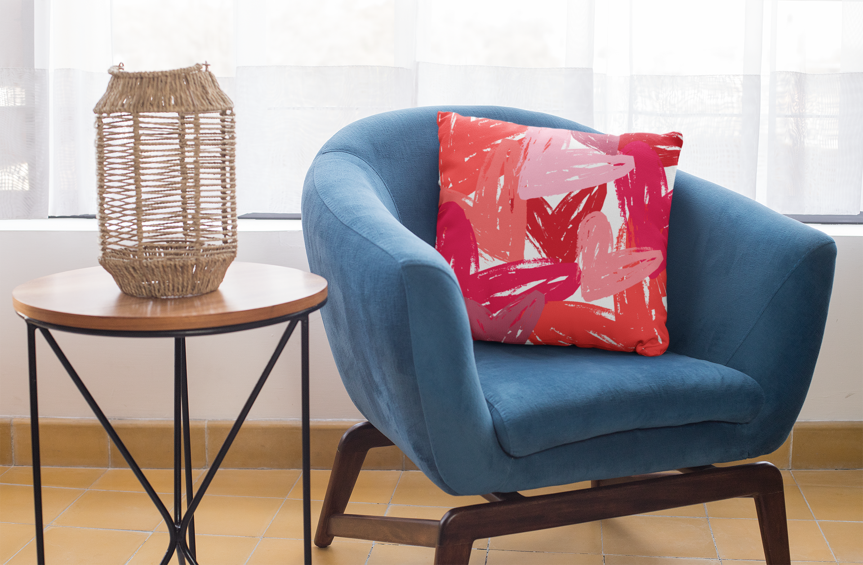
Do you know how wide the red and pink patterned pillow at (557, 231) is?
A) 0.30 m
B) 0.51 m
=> B
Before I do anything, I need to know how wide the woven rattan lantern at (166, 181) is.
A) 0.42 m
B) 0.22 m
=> B
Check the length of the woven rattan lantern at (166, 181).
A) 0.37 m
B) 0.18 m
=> A
